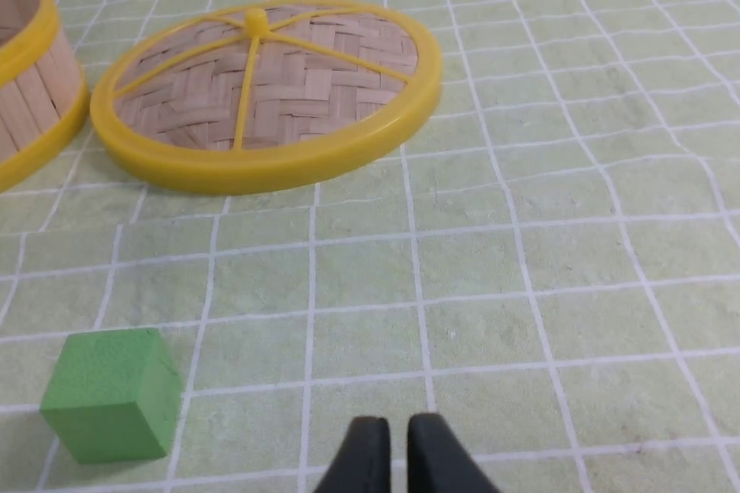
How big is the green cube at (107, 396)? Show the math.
True size: about 5.2 cm
Opposite edges: (42, 401), (181, 391)
Size in pixels = sqrt((181 - 42)^2 + (401 - 391)^2) = 139 px
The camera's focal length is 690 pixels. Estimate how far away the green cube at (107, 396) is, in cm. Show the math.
Depth = focal length * true size / size in pixels = 690 * 5.2 / 139 = 25.8 cm
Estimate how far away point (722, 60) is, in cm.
44.4
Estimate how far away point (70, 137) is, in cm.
44.7
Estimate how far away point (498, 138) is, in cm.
40.3
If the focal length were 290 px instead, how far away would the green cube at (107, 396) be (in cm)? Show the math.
Depth = focal length * true size / size in pixels = 290 * 5.2 / 139 = 10.8 cm
